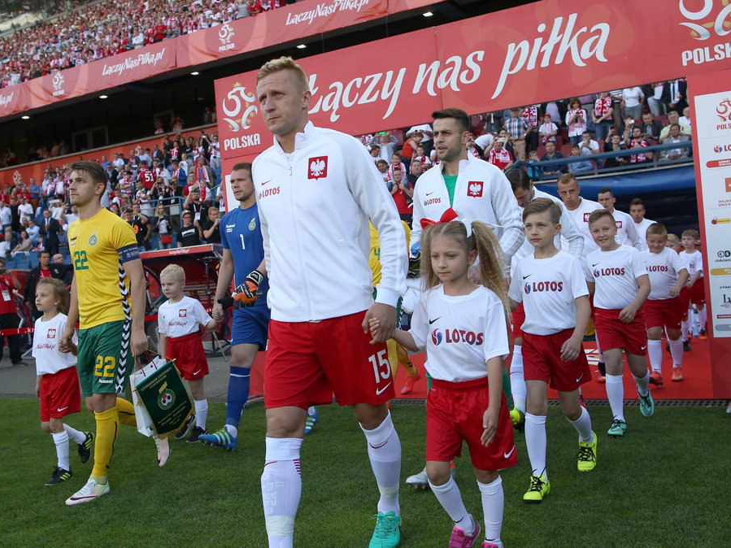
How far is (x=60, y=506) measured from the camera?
4.58m

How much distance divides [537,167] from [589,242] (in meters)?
5.69

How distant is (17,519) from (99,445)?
0.63 metres

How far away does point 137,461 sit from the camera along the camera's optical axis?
5767 mm

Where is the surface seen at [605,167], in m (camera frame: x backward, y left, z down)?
(-12.06, -3.89, -1.73)

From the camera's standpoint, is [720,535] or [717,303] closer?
[720,535]

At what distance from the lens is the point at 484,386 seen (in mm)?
3241

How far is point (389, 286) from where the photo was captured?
3.05 metres

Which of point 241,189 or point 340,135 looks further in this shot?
point 241,189

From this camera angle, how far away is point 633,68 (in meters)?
6.41

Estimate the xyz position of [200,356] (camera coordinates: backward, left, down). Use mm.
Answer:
(-6608, 1514, 757)

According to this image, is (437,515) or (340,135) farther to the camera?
(437,515)

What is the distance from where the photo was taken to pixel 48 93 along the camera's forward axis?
27992 mm

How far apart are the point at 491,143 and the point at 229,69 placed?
1669 cm

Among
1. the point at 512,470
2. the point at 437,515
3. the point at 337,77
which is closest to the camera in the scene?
the point at 437,515

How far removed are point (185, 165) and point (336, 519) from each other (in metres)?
17.7

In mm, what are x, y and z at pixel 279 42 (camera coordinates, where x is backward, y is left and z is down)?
(-21866, 2604, -6978)

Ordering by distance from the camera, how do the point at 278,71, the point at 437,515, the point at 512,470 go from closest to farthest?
the point at 278,71
the point at 437,515
the point at 512,470

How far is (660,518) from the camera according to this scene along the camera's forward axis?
3693 mm

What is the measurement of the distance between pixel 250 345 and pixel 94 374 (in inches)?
55.3

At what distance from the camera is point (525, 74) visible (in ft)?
22.5

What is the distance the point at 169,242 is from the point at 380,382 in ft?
47.9

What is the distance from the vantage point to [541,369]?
14.2ft
